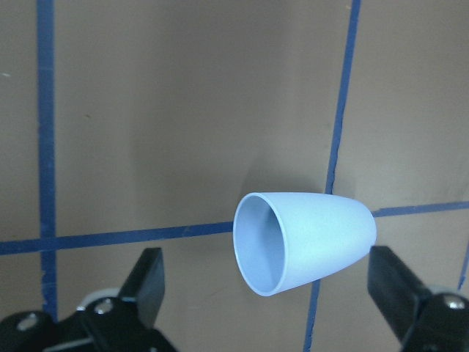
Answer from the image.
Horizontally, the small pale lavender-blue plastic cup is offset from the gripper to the right.
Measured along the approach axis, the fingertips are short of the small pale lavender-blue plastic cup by 7.4 cm.
